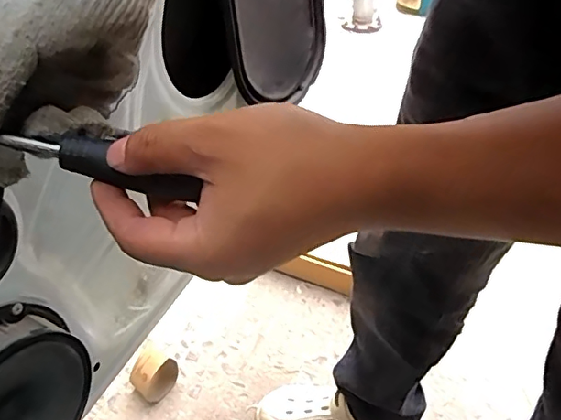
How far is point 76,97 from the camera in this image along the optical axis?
11.23 inches

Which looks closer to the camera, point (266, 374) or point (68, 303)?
point (68, 303)

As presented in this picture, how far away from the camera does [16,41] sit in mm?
238

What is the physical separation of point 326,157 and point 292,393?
0.73m

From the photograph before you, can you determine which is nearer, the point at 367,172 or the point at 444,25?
the point at 367,172

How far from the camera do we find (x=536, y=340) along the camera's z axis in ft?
3.27

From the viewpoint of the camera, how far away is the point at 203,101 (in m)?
0.60

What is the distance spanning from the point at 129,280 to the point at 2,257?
18.5 centimetres

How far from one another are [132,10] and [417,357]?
1.858 feet

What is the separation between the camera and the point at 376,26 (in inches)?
84.39

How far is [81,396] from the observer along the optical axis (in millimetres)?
430

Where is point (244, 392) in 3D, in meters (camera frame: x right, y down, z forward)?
(-0.067, 0.325, 0.920)

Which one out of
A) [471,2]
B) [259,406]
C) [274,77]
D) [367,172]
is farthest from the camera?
[259,406]

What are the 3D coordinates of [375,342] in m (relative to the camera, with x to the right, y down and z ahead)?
(0.133, 0.191, 0.754)

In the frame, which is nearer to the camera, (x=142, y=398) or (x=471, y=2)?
(x=471, y=2)

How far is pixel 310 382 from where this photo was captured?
0.94 meters

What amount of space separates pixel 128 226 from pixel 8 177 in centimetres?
7.3

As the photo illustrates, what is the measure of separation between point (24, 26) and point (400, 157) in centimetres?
18.1

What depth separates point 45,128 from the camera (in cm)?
25.1

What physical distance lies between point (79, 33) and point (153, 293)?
0.36 metres

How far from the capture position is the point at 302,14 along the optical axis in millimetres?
647

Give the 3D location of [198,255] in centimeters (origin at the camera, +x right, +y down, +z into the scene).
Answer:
(-3.5, 1.9, 21.6)

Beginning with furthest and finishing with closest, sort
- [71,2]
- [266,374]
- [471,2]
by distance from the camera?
[266,374] > [471,2] > [71,2]
